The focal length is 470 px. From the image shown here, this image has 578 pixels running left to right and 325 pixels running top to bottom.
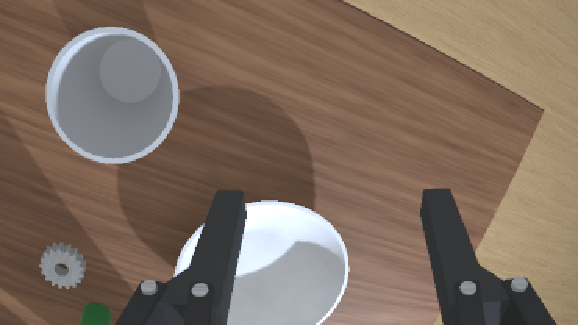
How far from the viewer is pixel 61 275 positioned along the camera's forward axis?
340 millimetres

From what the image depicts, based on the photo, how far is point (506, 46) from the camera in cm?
105.0

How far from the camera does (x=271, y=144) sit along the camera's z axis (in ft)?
1.16

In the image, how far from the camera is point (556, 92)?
113.1cm

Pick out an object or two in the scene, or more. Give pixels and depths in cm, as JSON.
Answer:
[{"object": "gear", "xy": [64, 258], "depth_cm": 33.6}, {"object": "cup", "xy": [111, 94], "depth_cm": 31.2}, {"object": "bowl", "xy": [281, 275], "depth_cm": 39.0}]

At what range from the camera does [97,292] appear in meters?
0.36

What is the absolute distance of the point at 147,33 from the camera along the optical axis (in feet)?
1.01

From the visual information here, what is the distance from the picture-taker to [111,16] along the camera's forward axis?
29.8 cm

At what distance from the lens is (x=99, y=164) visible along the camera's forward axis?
0.33m
